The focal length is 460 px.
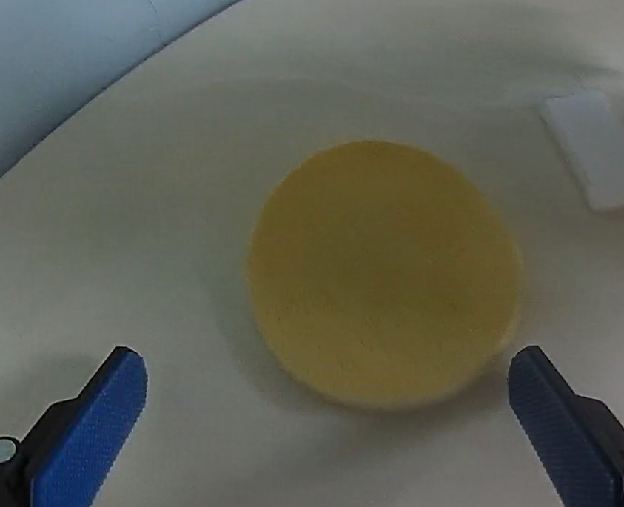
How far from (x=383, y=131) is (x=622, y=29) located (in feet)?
0.439

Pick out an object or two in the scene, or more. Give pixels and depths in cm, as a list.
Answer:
- white rectangular block (598,151): 13.1 cm
- round yellow sponge (386,275): 11.6 cm

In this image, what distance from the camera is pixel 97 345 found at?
12.4 centimetres

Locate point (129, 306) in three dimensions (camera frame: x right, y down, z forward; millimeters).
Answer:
(-54, 16, 128)

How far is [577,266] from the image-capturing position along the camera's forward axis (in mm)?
121

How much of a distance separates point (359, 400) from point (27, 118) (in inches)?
6.33

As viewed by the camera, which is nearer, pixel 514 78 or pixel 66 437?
pixel 66 437

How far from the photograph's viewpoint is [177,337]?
4.86 inches

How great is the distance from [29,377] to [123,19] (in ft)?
0.440

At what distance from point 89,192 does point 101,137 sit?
0.023 meters

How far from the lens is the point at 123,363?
0.107 meters

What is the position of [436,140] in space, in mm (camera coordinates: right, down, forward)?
(39, -36, 139)

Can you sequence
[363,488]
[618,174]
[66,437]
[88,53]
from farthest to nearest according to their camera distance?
[88,53], [618,174], [363,488], [66,437]

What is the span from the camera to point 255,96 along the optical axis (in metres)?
0.150

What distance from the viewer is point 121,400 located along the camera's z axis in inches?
4.09

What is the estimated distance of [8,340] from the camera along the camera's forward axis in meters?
0.126

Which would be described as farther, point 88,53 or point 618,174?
point 88,53

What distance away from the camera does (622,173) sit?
128 mm
